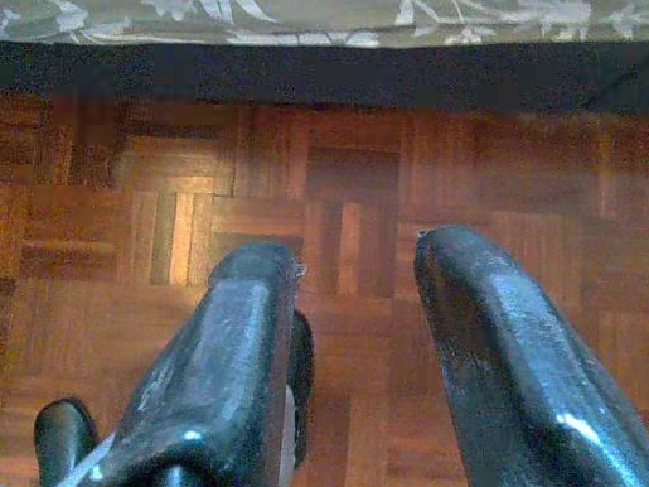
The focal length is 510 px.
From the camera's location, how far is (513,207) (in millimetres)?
703

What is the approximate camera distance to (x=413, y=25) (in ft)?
1.453

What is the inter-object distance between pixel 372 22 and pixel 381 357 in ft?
1.436

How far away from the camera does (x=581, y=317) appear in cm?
69.8

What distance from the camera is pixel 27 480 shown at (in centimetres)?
70.3

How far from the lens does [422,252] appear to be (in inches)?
3.93

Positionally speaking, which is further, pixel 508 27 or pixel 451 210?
pixel 451 210

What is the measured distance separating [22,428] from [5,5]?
530 millimetres

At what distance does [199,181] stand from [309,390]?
1.052ft

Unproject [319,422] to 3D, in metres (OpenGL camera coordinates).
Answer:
(-0.006, -0.241, -0.701)

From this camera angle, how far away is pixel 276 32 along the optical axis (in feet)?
1.478

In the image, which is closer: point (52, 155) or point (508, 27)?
point (508, 27)

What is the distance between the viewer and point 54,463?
0.633 meters

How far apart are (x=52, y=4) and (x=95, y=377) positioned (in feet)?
1.536

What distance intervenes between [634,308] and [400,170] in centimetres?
38.5

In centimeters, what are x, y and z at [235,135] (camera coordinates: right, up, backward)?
(-12.4, 15.1, -71.3)

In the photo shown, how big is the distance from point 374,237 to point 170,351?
0.645 metres

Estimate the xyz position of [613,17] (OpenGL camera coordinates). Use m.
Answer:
(0.256, 0.201, -0.426)

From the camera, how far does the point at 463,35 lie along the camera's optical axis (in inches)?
17.92

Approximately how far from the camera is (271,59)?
527 millimetres
